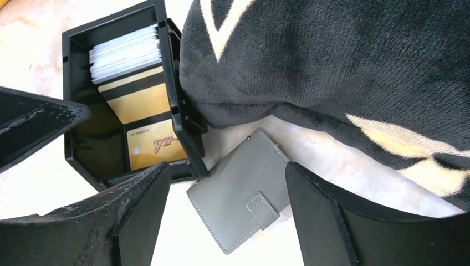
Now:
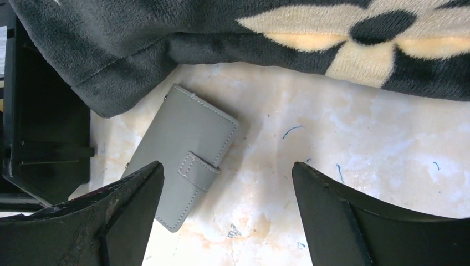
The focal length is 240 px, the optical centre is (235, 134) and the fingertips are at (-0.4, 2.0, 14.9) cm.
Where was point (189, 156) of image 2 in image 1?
[259, 195]
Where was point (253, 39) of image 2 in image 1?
[350, 129]
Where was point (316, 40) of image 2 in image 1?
[402, 148]
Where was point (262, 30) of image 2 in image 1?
[362, 126]
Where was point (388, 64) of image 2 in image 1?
[457, 186]
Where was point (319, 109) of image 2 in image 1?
[375, 189]
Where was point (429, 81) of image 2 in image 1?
out of view
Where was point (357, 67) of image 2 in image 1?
[429, 178]
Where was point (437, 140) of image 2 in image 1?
out of view
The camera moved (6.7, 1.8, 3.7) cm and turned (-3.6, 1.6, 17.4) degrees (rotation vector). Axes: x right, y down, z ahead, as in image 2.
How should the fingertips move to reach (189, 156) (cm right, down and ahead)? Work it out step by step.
Same point in image 1: (259, 195)
Lens distortion: small
Corrected for the turn = (259, 195) rotated by (3.6, -1.6, -17.4) degrees = (267, 170)
Parallax in x = 267 − 189 = 78 px
Pixels from centre = 267 − 235 = 32 px
Depth = (focal length × move right − pixels from centre × move ahead) ÷ parallax = (240 × 6.7 − 32 × 3.7) ÷ 78 = (1608 − 118.4) ÷ 78 = 1489.6 ÷ 78 = 19.1 cm
Right of the camera = (x − centre x) × depth ÷ focal length = (189 − 235) × 19.1 ÷ 240 = -3.7 cm
Down from the camera = (y − centre y) × depth ÷ focal length = (156 − 134) × 19.1 ÷ 240 = 1.8 cm
Offset = (right, down, depth) − fingertips = (-3.7, 1.8, 19.1) − (-0.4, 2.0, 14.9) = (-3.3, -0.2, 4.2) cm
Would closing now pinch that exact spot? no
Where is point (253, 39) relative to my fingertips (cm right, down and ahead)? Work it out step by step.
Same point in image 1: (350, 129)
Lens distortion: small
Corrected for the turn = (350, 129) rotated by (3.6, -1.6, -17.4) degrees = (334, 81)
Parallax in x = 334 − 253 = 81 px
Pixels from centre = 334 − 235 = 99 px
Depth = (focal length × move right − pixels from centre × move ahead) ÷ parallax = (240 × 6.7 − 99 × 3.7) ÷ 81 = (1608 − 366.3) ÷ 81 = 1241.7 ÷ 81 = 15.3 cm
Right of the camera = (x − centre x) × depth ÷ focal length = (253 − 235) × 15.3 ÷ 240 = 1.1 cm
Down from the camera = (y − centre y) × depth ÷ focal length = (39 − 134) × 15.3 ÷ 240 = -6.1 cm
Offset = (right, down, depth) − fingertips = (1.1, -6.1, 15.3) − (-0.4, 2.0, 14.9) = (1.5, -8.1, 0.4) cm
Would closing now pinch that exact spot? no
